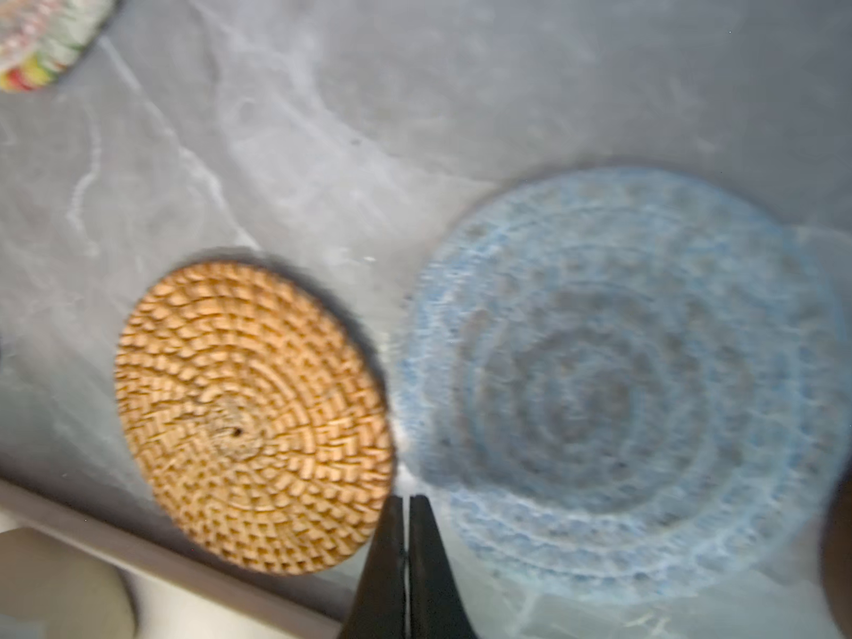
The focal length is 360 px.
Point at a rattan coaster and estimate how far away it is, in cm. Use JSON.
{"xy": [251, 414], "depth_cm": 11.9}
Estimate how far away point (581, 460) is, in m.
0.093
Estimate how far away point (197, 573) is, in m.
0.140
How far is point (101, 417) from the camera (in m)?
0.146
